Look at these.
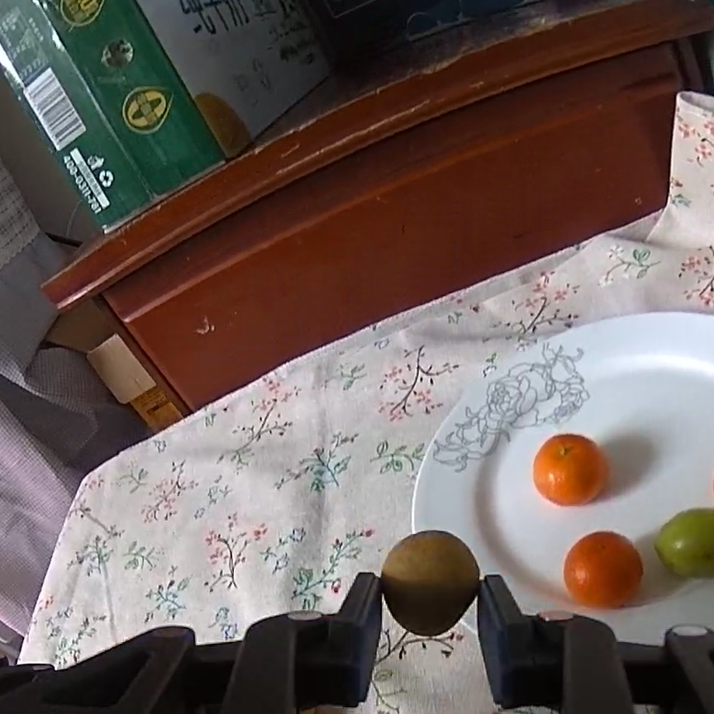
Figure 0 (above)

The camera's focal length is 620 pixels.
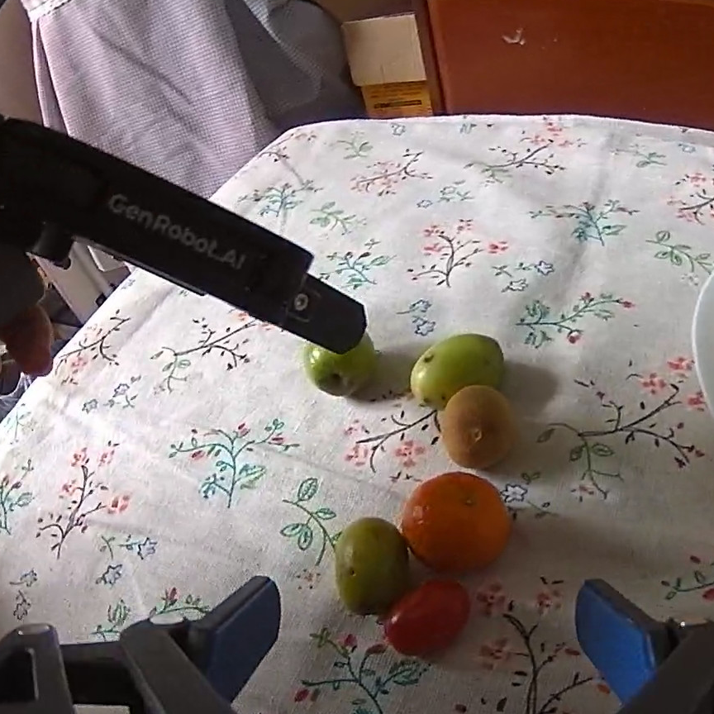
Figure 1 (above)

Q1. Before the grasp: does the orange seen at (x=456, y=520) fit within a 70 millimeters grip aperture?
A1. yes

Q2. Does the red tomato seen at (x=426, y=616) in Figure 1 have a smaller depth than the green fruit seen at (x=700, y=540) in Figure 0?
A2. yes

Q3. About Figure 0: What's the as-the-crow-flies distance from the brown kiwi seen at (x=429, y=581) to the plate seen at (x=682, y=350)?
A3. 225 millimeters

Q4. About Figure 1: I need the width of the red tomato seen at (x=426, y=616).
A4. 28 millimeters

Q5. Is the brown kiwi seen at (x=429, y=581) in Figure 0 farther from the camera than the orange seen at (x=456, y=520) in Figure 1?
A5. no

